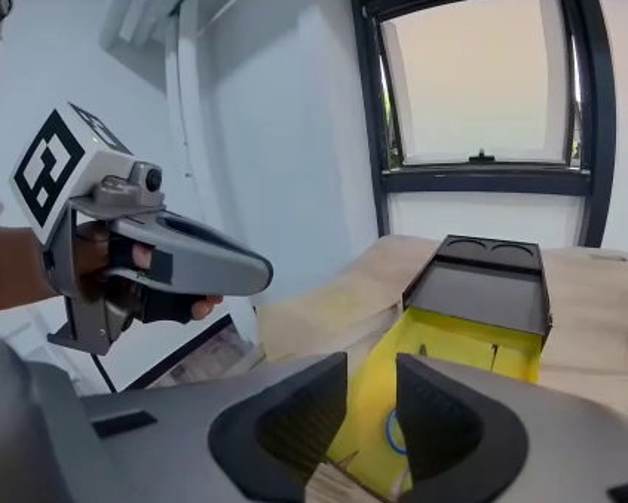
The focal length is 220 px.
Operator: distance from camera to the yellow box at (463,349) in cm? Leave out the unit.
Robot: 25.5
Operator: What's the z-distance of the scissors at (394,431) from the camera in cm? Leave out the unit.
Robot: 19.6
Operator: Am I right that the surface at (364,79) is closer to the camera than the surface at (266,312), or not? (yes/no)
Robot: No
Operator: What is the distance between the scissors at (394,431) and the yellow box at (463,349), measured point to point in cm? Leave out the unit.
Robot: 15.1
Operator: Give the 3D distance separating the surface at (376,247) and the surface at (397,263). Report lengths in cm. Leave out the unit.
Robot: 13.4
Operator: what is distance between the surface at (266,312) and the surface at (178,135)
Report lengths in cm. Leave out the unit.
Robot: 108.9
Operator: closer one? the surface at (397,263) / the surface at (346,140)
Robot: surface at (397,263)
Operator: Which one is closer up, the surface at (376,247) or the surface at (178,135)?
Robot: surface at (376,247)
